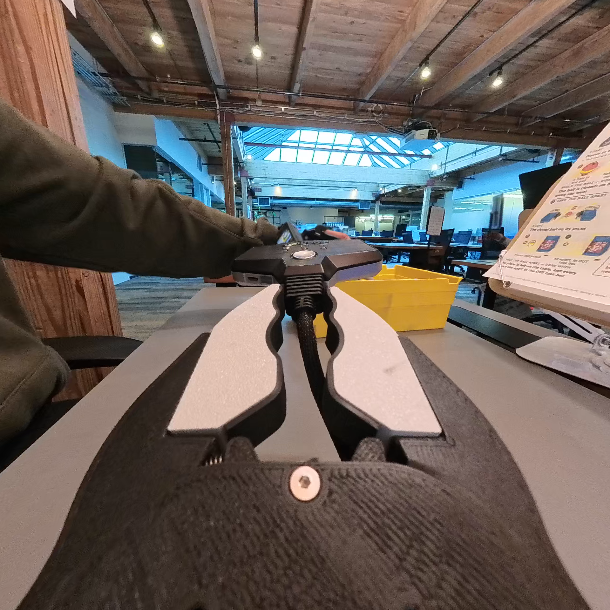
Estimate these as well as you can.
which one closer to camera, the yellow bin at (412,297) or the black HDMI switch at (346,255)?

black HDMI switch

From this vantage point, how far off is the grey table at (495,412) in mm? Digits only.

264

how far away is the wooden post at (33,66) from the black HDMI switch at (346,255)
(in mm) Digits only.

967

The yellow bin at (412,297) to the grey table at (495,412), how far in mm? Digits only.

230

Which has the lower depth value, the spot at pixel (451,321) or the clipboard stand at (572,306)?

clipboard stand at (572,306)

